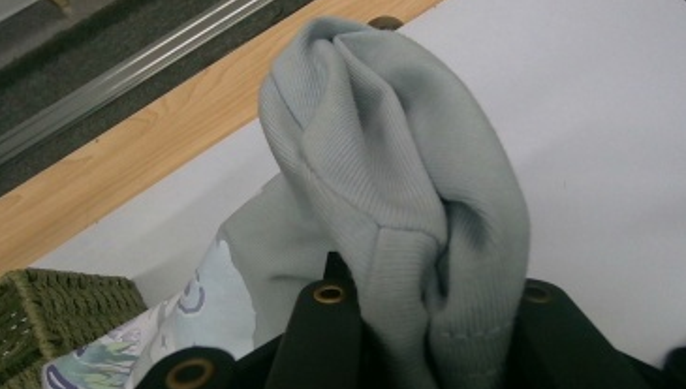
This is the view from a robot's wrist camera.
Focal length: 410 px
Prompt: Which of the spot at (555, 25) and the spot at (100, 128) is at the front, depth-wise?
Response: The spot at (555, 25)

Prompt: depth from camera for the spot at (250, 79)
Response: 44.3 centimetres

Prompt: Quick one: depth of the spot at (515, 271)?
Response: 6.7 centimetres

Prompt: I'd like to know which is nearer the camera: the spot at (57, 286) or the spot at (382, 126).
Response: The spot at (382, 126)

